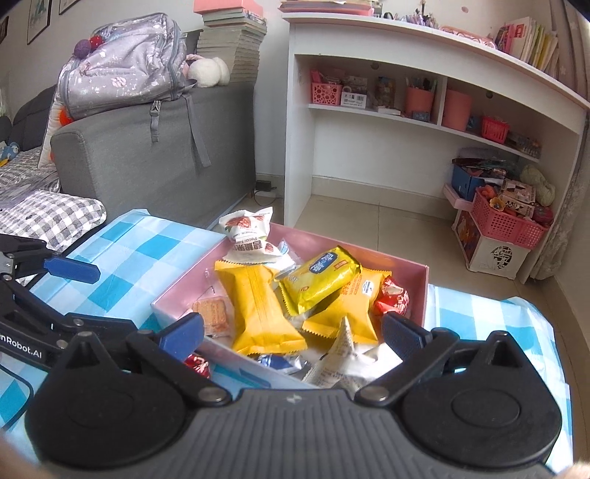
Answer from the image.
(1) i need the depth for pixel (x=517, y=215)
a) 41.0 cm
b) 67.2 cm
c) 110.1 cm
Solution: b
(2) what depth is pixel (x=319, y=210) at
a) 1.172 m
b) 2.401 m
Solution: a
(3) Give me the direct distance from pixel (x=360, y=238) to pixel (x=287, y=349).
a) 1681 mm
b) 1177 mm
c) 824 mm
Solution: c
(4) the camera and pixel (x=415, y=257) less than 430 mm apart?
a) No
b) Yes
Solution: a
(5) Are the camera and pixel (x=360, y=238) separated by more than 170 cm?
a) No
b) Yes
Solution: a
